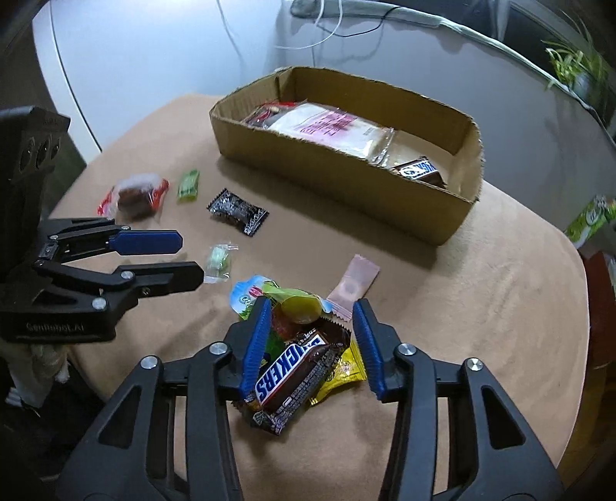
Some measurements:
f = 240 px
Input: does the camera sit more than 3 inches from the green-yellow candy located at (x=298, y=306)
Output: yes
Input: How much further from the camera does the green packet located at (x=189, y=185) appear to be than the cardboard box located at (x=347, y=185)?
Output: Around 1.6 inches deeper.
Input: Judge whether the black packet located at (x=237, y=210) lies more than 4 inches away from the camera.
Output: yes
